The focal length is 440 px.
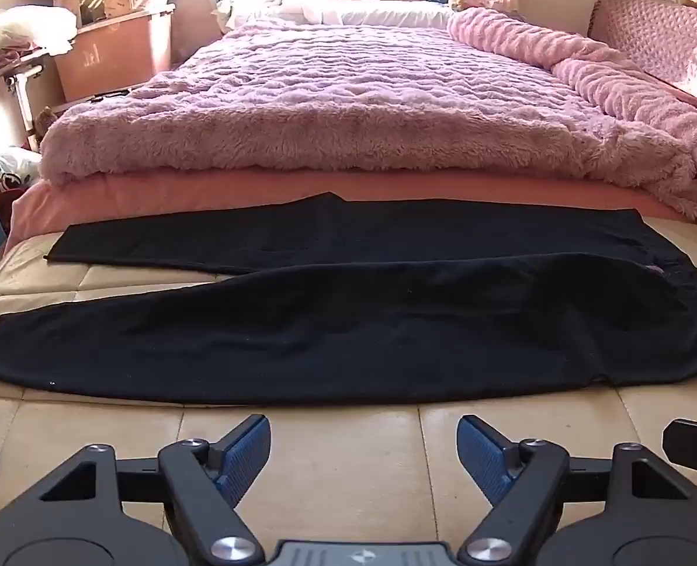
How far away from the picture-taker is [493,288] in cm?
42.2

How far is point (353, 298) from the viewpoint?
16.74 inches

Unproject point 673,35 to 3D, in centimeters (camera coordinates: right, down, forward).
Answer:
(145.9, -118.3, 133.3)

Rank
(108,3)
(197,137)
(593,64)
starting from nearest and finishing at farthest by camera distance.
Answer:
(197,137) → (593,64) → (108,3)

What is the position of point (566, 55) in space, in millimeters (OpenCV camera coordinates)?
(744, -813, 1236)

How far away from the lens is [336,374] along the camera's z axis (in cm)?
36.0

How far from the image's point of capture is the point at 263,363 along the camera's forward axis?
0.372 metres

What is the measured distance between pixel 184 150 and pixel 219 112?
0.079m

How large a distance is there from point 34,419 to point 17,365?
8.2 centimetres

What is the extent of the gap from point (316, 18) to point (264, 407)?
84.29 inches

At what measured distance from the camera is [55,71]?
1.516 meters

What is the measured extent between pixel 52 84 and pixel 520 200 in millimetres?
2012

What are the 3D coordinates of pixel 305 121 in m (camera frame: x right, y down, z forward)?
(-0.064, -0.240, 0.616)

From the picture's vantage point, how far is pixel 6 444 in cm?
29.3

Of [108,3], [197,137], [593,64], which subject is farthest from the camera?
[108,3]

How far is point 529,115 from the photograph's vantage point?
0.683 metres

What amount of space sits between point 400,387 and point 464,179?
0.403 meters

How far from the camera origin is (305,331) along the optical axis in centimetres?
40.1

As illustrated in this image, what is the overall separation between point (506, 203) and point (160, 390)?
0.502 m

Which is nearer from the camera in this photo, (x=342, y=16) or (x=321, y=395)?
(x=321, y=395)

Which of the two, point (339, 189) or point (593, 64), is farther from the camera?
point (593, 64)

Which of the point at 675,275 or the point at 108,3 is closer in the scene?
the point at 675,275

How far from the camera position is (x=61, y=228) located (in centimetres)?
59.5
